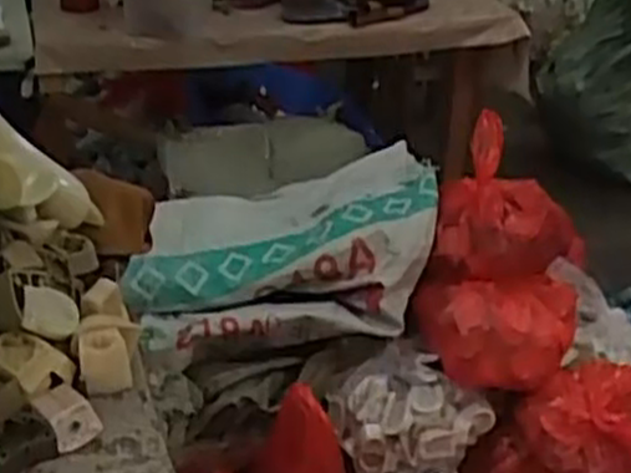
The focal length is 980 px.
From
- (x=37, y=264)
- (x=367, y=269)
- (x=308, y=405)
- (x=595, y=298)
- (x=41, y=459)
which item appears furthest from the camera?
(x=595, y=298)

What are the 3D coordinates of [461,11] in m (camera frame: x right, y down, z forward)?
(0.266, -0.411, 1.803)

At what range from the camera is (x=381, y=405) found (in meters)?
1.325

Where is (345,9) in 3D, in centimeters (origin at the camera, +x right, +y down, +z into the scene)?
(5.1, -38.6, 166.2)

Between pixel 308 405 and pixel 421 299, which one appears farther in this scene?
pixel 421 299

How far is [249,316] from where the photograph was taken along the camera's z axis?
1.284m

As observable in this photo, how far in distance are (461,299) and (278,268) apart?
24.4 centimetres

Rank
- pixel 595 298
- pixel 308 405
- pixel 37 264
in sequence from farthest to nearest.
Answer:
pixel 595 298 > pixel 308 405 > pixel 37 264

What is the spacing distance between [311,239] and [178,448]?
0.325 metres

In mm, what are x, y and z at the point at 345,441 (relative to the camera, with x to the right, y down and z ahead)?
(40, 279, 1358)

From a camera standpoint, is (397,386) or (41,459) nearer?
(41,459)

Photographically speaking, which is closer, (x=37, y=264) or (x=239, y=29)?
(x=37, y=264)

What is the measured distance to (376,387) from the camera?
1.356 metres

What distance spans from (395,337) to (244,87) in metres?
1.272

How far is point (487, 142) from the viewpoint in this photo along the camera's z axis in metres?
1.408

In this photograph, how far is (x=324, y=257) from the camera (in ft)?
4.242

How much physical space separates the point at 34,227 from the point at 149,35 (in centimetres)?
71.3

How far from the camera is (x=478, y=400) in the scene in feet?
4.435

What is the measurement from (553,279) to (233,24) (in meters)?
0.647

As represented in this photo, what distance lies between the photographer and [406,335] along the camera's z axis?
135.0 cm

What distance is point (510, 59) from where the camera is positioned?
7.609ft

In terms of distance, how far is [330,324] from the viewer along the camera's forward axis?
52.28 inches

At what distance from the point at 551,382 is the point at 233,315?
0.431 m
